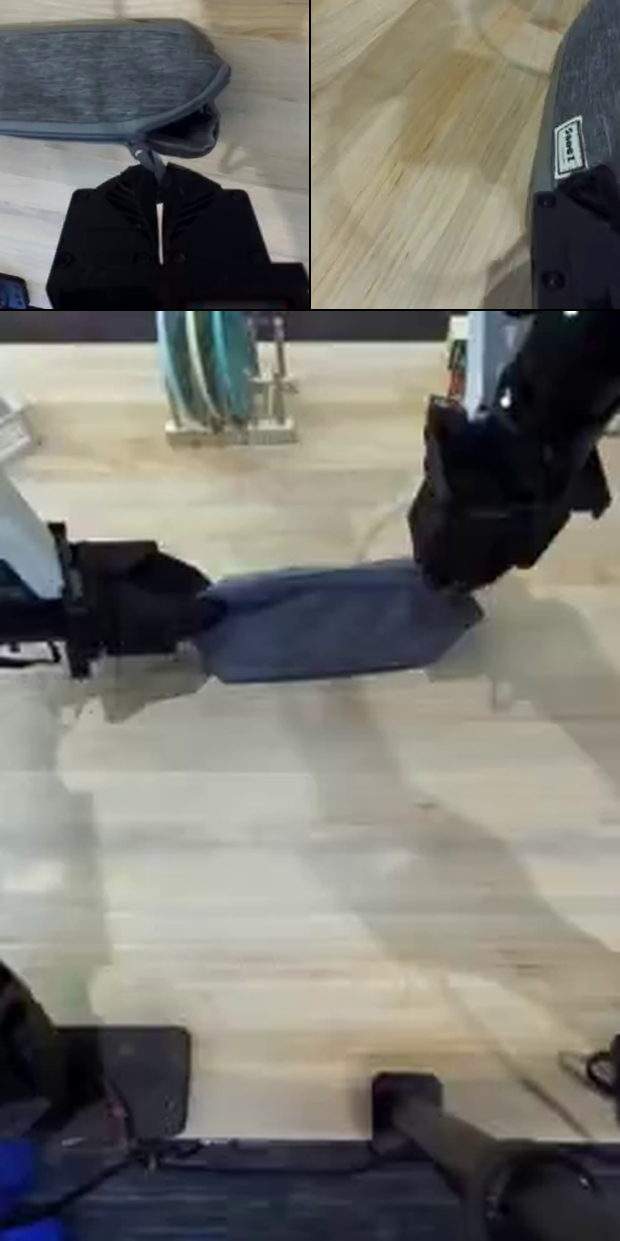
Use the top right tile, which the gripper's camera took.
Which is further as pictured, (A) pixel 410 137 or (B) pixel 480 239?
(A) pixel 410 137

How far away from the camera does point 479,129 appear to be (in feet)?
0.916

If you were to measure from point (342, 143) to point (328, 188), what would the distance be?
32 millimetres

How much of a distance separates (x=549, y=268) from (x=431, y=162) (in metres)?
0.163

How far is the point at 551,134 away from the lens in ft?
0.780

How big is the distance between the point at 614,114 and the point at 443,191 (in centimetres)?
11.2

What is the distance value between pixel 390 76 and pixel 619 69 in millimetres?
169

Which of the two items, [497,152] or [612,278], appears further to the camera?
[497,152]

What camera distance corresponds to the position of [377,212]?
0.237m

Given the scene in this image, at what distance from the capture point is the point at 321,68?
0.299m

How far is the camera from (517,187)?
25.4 cm

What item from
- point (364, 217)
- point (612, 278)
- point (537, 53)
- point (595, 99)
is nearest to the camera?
point (612, 278)

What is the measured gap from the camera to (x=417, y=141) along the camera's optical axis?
0.269 meters

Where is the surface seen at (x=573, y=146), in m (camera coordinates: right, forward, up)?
(0.061, 0.217, 0.004)

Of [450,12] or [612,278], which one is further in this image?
[450,12]

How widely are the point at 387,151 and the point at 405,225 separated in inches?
2.10

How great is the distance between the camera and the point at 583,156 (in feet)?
0.685

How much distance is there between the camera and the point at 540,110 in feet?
0.968

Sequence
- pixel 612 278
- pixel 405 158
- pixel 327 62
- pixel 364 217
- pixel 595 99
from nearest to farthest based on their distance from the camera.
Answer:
pixel 612 278
pixel 595 99
pixel 364 217
pixel 405 158
pixel 327 62

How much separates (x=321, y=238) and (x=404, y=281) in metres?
0.051

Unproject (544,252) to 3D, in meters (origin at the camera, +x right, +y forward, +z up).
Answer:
(0.023, 0.111, -0.028)

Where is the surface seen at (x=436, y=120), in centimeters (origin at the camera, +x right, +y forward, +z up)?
(-2.0, 28.0, 2.4)

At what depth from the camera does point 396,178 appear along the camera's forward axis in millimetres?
251
